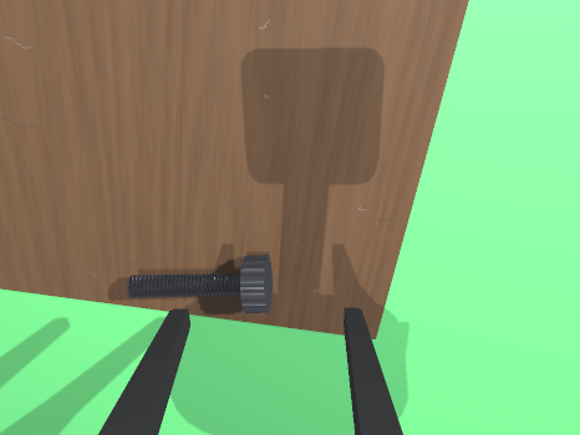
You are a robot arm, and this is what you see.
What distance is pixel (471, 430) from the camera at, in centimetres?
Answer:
Roughly 24.1 centimetres
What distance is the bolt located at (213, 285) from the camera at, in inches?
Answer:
Roughly 7.4 inches
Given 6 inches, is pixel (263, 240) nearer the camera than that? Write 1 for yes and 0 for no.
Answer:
0
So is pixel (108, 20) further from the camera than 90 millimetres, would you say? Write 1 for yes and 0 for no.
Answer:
1
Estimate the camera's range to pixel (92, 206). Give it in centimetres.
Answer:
Roughly 19.2 centimetres
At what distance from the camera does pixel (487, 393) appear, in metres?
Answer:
Roughly 0.228 metres
